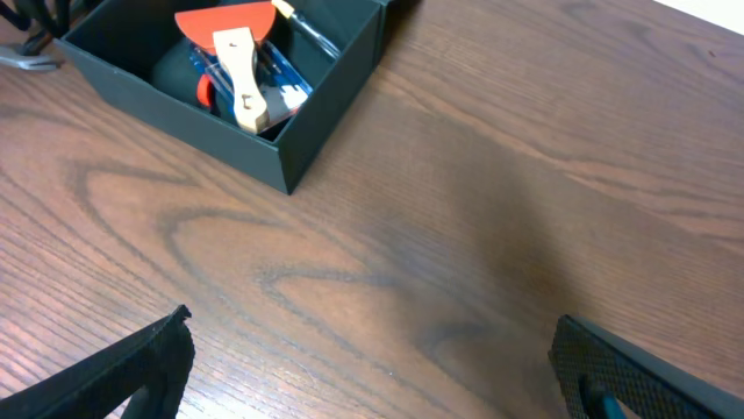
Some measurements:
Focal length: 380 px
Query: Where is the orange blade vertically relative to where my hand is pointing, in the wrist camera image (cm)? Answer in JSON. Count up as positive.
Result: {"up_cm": 8.3}
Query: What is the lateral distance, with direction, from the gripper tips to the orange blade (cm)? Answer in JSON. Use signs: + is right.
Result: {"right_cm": -15.6}
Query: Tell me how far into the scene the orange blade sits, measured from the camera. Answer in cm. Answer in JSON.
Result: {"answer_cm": 34.4}
